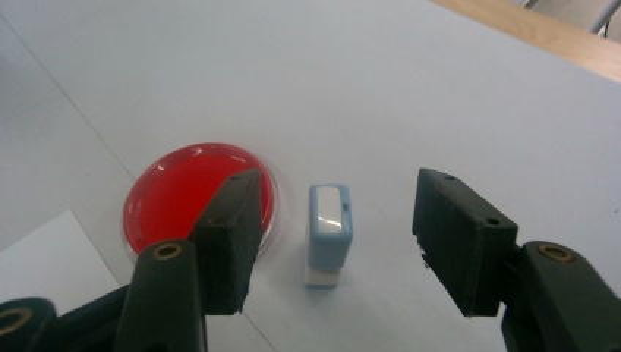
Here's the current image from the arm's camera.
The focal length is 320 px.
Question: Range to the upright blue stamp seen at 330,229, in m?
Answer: Roughly 0.116 meters.

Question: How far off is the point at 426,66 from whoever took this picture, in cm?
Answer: Approximately 24.6 centimeters.

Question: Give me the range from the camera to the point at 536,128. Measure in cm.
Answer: The depth is 21.1 centimeters.

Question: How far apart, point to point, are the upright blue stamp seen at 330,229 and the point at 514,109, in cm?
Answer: Approximately 18.4 centimeters.

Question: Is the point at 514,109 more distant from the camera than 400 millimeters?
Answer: nope

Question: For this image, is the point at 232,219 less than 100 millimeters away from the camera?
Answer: yep

